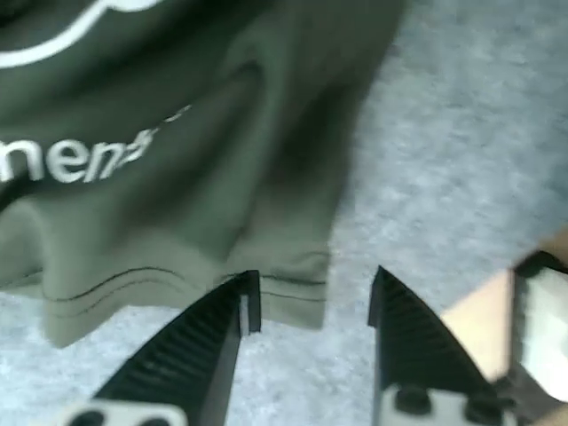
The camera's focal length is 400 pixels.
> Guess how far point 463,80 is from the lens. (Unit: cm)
13.2 cm
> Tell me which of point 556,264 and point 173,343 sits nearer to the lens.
point 173,343
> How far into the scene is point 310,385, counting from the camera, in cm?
17.9 cm
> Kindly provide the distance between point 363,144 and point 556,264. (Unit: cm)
9.9 cm
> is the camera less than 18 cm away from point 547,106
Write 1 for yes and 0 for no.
1
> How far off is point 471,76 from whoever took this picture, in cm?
13.1 cm
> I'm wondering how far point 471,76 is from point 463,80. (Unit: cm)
0.3 cm
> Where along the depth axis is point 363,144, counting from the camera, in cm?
13.7 cm
